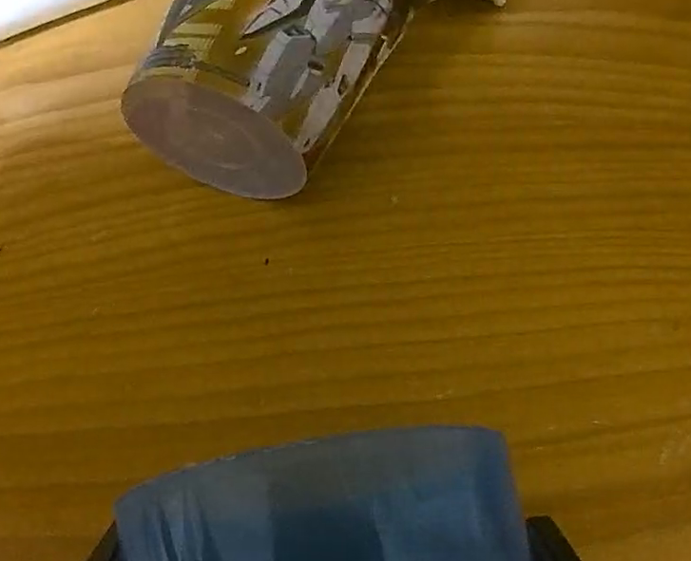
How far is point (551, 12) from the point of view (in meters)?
0.22

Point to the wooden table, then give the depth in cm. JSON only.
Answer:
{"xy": [517, 290], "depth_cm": 15.5}

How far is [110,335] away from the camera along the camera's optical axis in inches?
6.10

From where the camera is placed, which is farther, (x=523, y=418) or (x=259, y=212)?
(x=259, y=212)

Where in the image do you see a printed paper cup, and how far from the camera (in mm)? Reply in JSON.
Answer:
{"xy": [279, 25], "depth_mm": 132}

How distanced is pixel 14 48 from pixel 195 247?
17.6cm

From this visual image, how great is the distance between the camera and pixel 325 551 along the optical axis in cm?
6.9

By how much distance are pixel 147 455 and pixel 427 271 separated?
0.09 m

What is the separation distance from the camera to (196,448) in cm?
13.7

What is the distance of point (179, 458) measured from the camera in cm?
13.6

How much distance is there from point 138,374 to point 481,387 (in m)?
0.09

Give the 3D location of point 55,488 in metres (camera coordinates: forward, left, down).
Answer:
(0.133, 0.076, 0.052)

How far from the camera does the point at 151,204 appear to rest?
0.18 metres

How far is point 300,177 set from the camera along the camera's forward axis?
15.3 cm

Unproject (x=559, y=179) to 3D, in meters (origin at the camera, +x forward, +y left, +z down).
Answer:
(0.175, -0.067, -0.033)

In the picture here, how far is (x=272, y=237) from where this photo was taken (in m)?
0.17

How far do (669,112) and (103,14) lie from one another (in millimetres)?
249

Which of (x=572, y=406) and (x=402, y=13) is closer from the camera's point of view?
(x=572, y=406)
